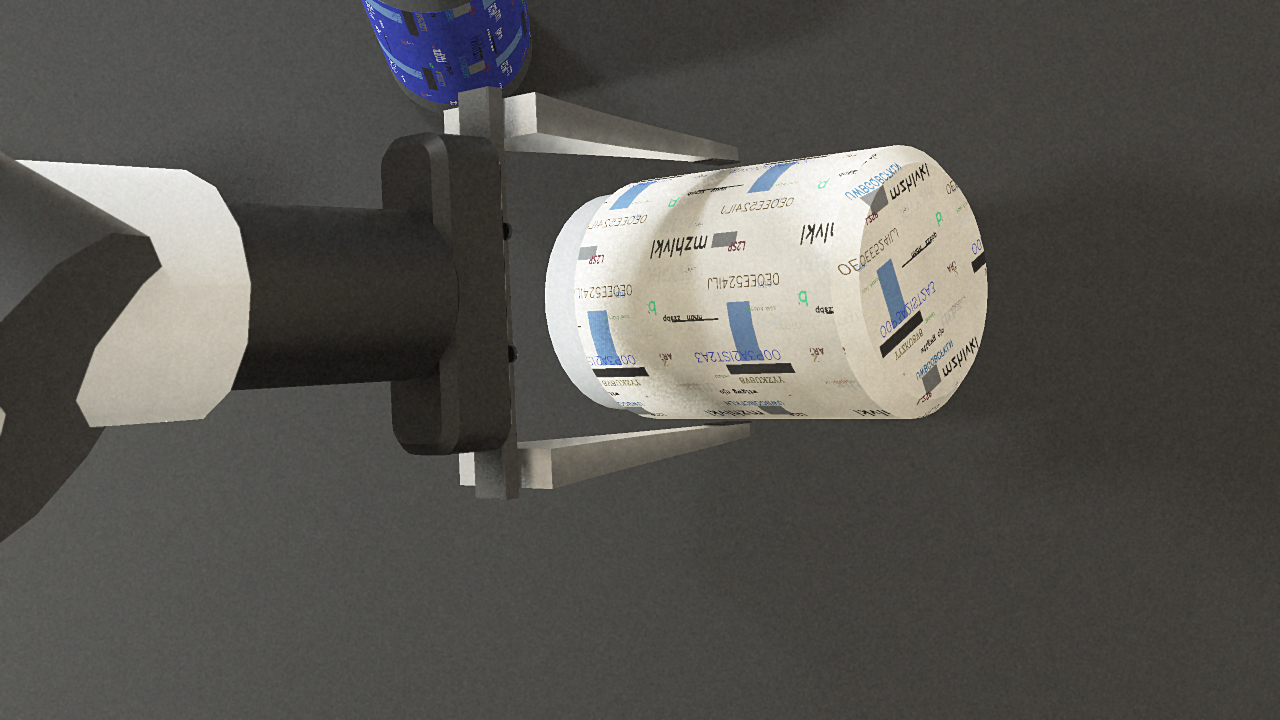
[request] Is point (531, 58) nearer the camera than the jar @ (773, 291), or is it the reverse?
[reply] jar @ (773, 291)
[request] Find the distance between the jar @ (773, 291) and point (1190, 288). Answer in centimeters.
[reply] 26.7
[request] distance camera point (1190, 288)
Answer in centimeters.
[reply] 66.1
